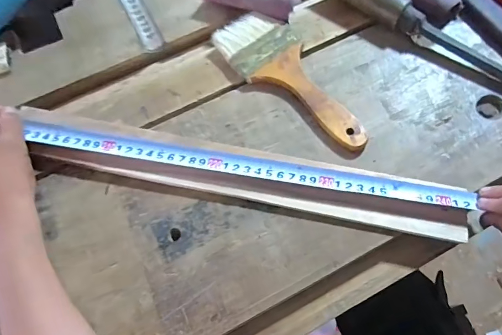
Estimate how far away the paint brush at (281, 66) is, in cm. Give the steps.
Opposite edges: (212, 35), (367, 140)
Physical size across the view ≈ 18.1 cm
Size in the image = sqrt((367 - 212)^2 + (140 - 35)^2) = 187 px
Focal length ≈ 360 px
Distance = focal length * physical size / size in the image = 360 * 18.1 / 187 = 34.8 cm
